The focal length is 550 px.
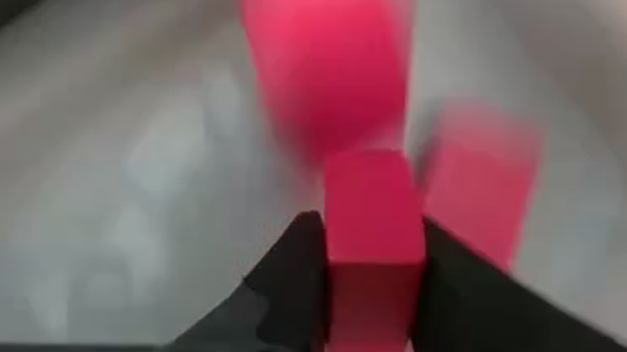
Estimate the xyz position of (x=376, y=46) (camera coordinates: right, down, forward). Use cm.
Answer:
(1.5, -3.1, 12.7)

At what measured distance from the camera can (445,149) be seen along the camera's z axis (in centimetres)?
14.6

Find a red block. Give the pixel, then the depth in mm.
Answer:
(371,229), 87 mm

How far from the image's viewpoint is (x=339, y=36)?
125mm

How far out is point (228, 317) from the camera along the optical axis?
0.07 meters

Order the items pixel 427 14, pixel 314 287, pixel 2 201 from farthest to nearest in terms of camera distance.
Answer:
pixel 427 14 > pixel 2 201 > pixel 314 287

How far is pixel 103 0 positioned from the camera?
17.1 centimetres

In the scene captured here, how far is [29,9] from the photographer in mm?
168

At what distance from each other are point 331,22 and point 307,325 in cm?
8.0

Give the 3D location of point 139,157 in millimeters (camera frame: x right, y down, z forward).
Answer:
(-53, -6, 165)

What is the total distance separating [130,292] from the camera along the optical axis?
159 mm

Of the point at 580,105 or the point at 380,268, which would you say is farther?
the point at 580,105

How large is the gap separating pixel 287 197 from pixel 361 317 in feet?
0.28

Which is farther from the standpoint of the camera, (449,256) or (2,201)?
(2,201)

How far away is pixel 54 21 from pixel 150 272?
0.276ft

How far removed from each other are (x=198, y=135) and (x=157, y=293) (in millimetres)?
49

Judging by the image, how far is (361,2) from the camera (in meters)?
0.12

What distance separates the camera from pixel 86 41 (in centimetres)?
16.9
